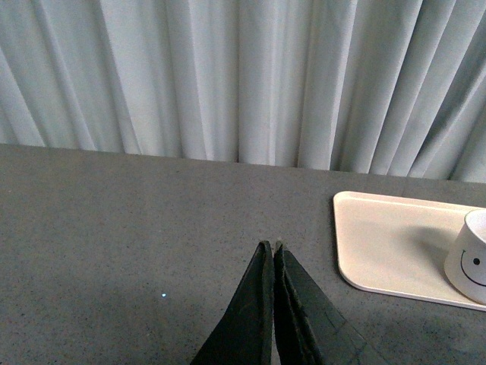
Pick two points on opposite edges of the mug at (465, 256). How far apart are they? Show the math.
Actual size ~ 9.8 cm
Edges: (465, 216), (465, 295)
Size in pixels = 295 - 216 = 79 px
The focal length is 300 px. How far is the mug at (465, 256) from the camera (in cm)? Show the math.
Distance = focal length * actual size / size in pixels = 300 * 9.8 / 79 = 37.2 cm
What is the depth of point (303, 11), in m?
0.526
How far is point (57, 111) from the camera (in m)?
0.688
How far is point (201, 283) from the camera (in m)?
0.389
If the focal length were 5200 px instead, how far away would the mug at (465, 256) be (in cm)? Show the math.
Distance = focal length * actual size / size in pixels = 5200 * 9.8 / 79 = 645.1 cm
